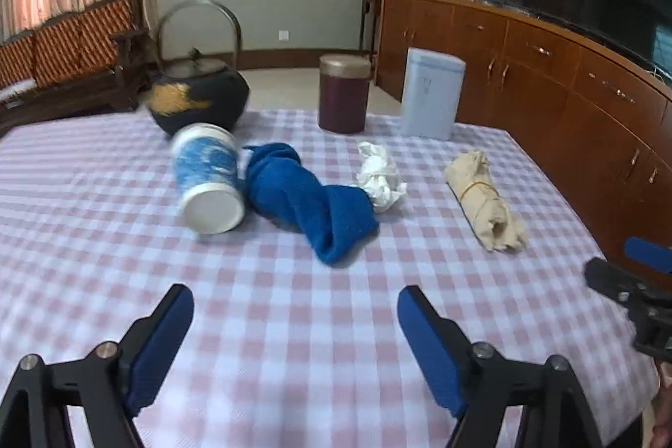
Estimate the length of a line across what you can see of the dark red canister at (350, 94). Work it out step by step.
Real size ≈ 6.8 cm
Opposite edges: (318, 93), (369, 95)
Size in the image = √((369 − 318)² + (95 − 93)²) = 51 px
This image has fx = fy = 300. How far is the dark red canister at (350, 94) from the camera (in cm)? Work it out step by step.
Distance from the camera = focal length × real size / size in the image = 300 × 6.8 / 51 = 40.0 cm
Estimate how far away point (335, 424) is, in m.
0.135
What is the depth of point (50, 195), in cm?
29.5
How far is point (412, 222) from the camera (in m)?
0.266
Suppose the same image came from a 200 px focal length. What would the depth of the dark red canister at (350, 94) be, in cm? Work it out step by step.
Distance from the camera = focal length × real size / size in the image = 200 × 6.8 / 51 = 26.7 cm
